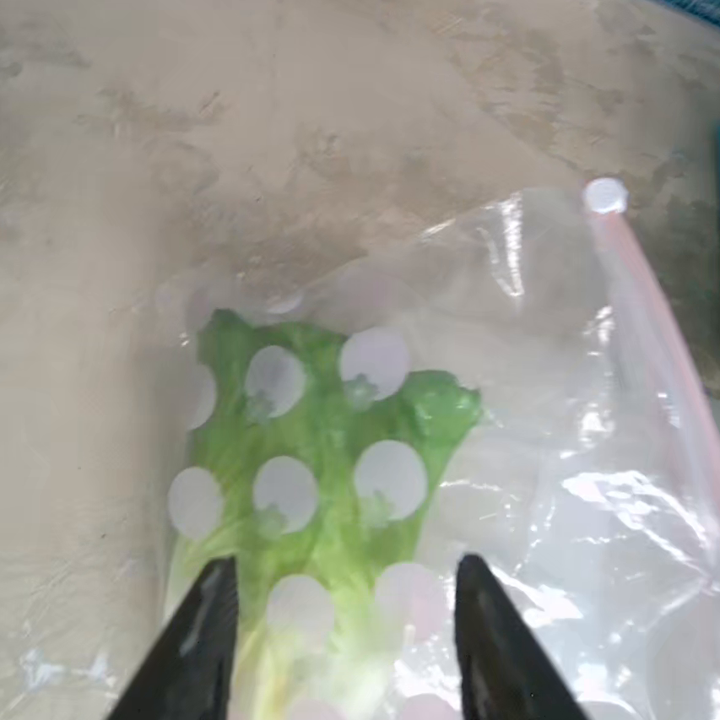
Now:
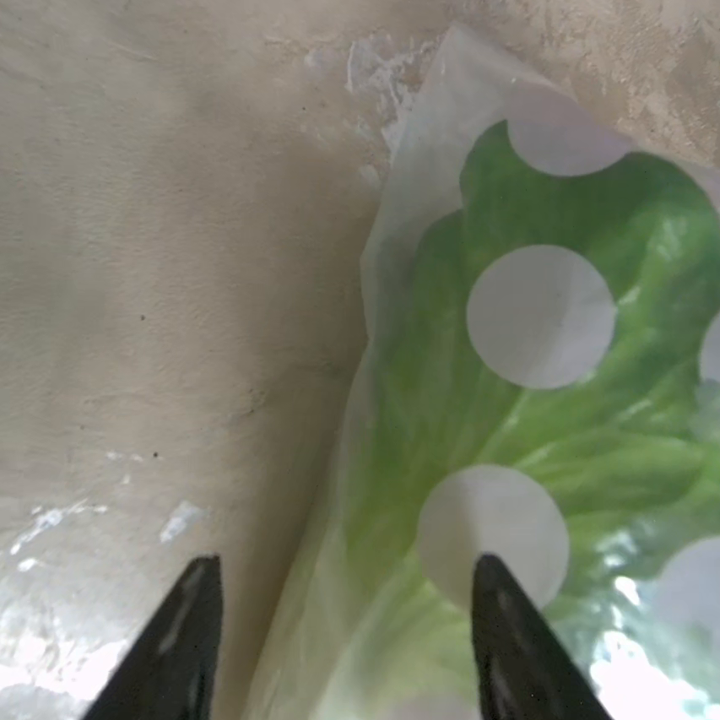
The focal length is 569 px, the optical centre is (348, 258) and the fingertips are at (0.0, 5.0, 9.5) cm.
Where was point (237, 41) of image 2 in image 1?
[95, 319]
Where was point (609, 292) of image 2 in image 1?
[212, 376]
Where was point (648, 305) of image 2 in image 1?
[233, 375]
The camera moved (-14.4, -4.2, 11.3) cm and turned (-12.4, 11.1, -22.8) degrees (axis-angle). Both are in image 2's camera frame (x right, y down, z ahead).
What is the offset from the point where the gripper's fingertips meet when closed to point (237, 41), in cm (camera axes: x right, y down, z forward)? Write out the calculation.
Match in image 1: (95, 319)
Lens distortion: small
Without the rotation = (95, 319) rotated by (12.4, -11.1, 22.8) degrees = (-35, 57)
Parallax in x = -35 − 237 = -272 px
Pixels from centre = -35 − 348 = -383 px
Depth = (focal length × move right − pixels from centre × move ahead) ÷ parallax = (569 × (-14.4) − (-383) × 11.3) ÷ (-272) = (-8193.6 − (-4327.9)) ÷ (-272) = -3865.7 ÷ (-272) = 14.2 cm
Right of the camera ≈ -2.8 cm
Down from the camera ≈ -5.1 cm
Offset = (right, down, depth) − fingertips = (-2.8, -5.1, 14.2) − (0.0, 5.0, 9.5) = (-2.8, -10.1, 4.7) cm
Would the fingertips close on that exact spot? no
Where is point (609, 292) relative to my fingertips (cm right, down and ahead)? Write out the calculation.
Match in image 1: (212, 376)
Lens distortion: small
Without the rotation = (212, 376) rotated by (12.4, -11.1, 22.8) degrees = (79, 170)
Parallax in x = 79 − 609 = -530 px
Pixels from centre = 79 − 348 = -269 px
Depth = (focal length × move right − pixels from centre × move ahead) ÷ parallax = (569 × (-14.4) − (-269) × 11.3) ÷ (-530) = (-8193.6 − (-3039.7)) ÷ (-530) = -5153.9 ÷ (-530) = 9.7 cm
Right of the camera = (x − centre x) × depth ÷ focal length = (609 − 348) × 9.7 ÷ 569 = 4.4 cm
Down from the camera = (y − centre y) × depth ÷ focal length = (292 − 258) × 9.7 ÷ 569 = 0.6 cm
Offset = (right, down, depth) − fingertips = (4.4, 0.6, 9.7) − (0.0, 5.0, 9.5) = (4.4, -4.4, 0.2) cm
Would the fingertips close on that exact spot? no
